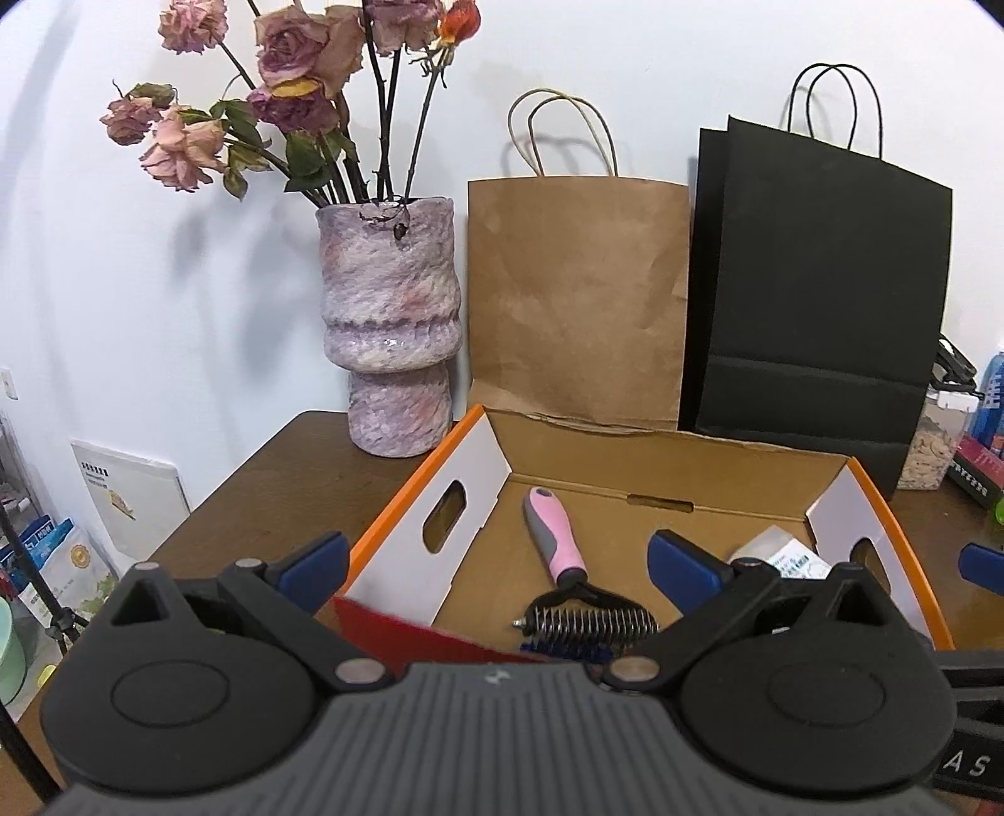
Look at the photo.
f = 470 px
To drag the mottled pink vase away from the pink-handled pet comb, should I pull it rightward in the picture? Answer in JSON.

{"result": "no"}

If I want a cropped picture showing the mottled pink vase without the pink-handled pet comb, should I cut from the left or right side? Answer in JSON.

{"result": "right"}

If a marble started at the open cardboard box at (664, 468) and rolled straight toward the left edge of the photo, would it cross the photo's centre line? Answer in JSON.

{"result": "yes"}

